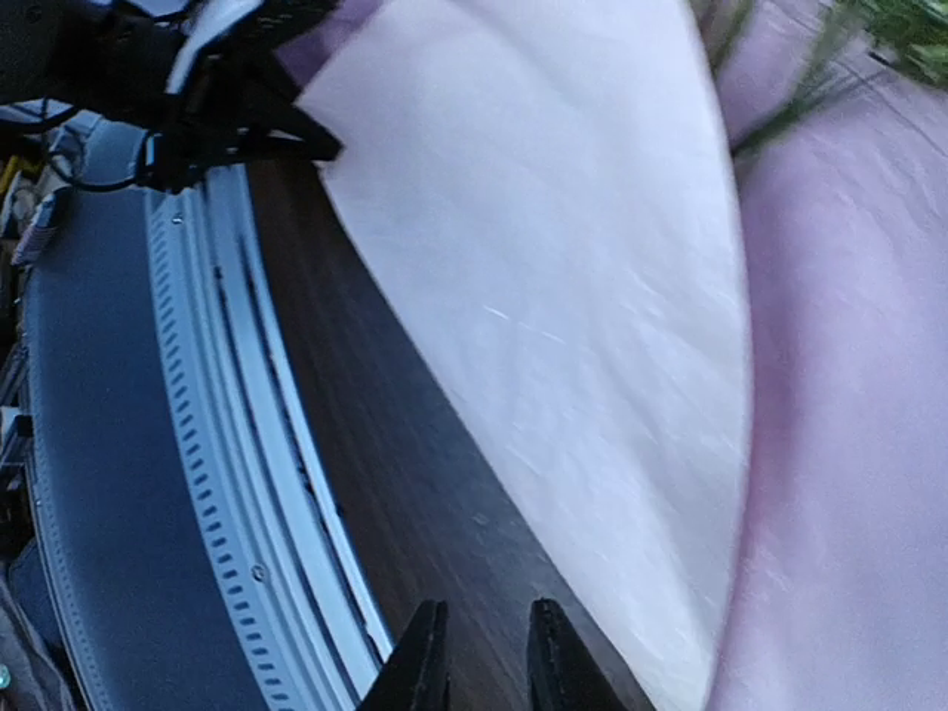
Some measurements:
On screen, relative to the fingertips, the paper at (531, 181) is higher.
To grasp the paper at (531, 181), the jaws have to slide right.
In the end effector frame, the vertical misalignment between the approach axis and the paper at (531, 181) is 7cm up.
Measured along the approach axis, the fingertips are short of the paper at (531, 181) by 17cm.
